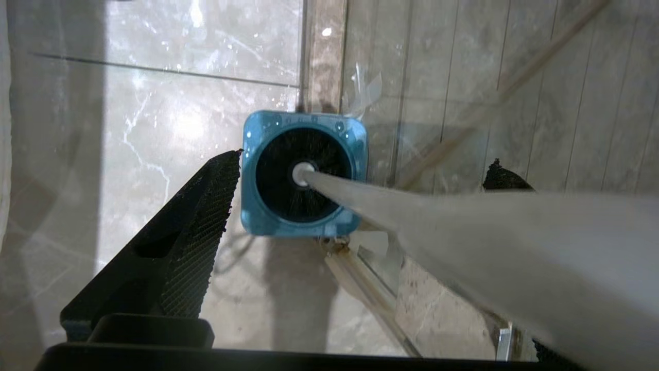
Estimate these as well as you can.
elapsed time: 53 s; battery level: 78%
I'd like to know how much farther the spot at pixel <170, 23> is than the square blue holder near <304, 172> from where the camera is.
10.8 centimeters.
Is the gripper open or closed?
Open, jaws apart
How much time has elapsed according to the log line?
The elapsed time is 53 s.
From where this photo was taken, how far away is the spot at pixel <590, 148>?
54.4 centimeters.
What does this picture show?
A wrist or gripper camera looks down a long pale handle that leads to a blue, square-rimmed container with a dark round opening on a tiled floor.
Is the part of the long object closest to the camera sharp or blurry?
It is blurry.
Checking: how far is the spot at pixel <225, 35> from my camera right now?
38.1 centimeters.
